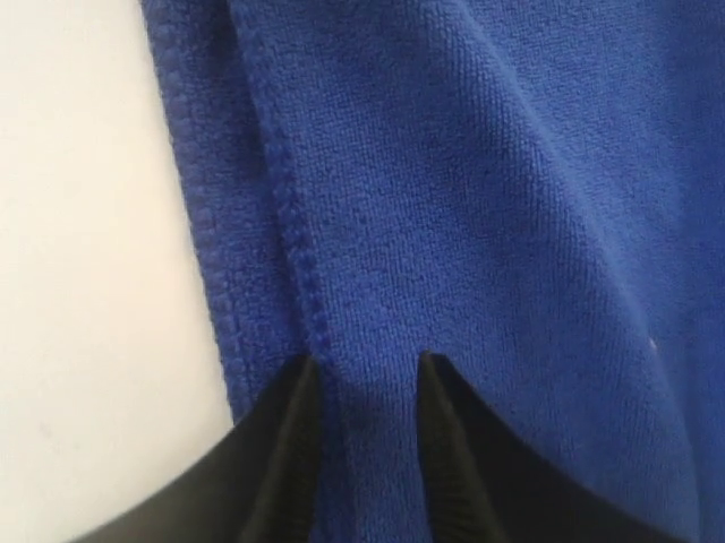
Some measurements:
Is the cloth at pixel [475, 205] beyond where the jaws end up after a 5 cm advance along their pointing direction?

nope

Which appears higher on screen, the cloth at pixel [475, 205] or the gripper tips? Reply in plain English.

The cloth at pixel [475, 205] is higher in the image.

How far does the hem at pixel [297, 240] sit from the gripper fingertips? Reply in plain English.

Roughly 3.7 cm.

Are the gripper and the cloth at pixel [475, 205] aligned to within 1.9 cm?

nope

